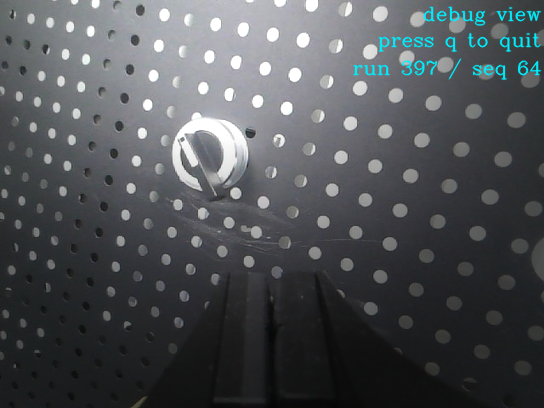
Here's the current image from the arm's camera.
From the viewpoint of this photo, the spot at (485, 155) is 17.8 centimeters away.
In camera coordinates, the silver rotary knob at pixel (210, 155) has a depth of 20.6 centimeters.
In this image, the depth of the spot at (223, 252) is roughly 23.0 centimeters.
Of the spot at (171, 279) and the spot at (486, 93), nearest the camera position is the spot at (486, 93).
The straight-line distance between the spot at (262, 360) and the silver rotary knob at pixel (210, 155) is 14.0 centimeters.
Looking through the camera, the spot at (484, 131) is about 17.7 centimeters away.
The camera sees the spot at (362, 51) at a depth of 19.1 centimeters.
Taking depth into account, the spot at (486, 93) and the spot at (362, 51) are 5.5 centimeters apart.
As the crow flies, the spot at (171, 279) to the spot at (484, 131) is 17.8 centimeters.
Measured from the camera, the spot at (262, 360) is 7.8 centimeters away.
